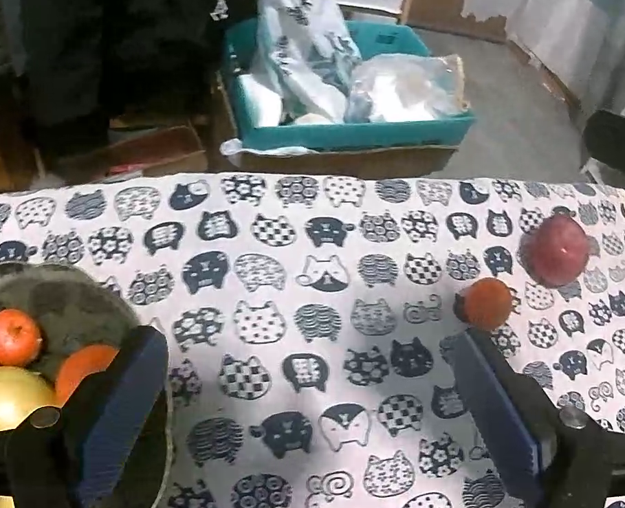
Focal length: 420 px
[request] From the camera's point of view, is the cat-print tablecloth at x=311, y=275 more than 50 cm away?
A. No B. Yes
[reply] A
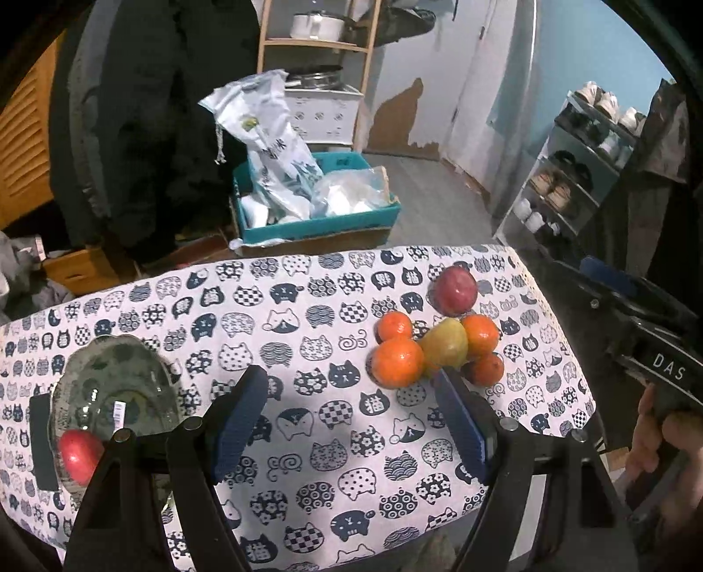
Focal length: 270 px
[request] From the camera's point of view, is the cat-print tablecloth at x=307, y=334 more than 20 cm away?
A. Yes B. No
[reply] A
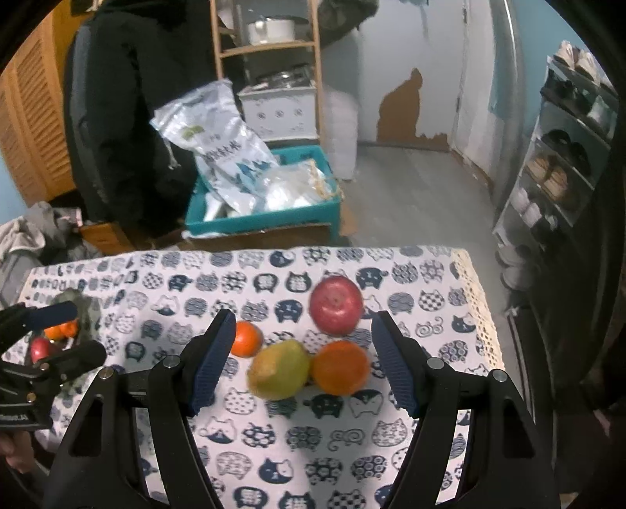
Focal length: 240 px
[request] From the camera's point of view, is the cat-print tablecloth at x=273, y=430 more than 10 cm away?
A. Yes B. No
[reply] A
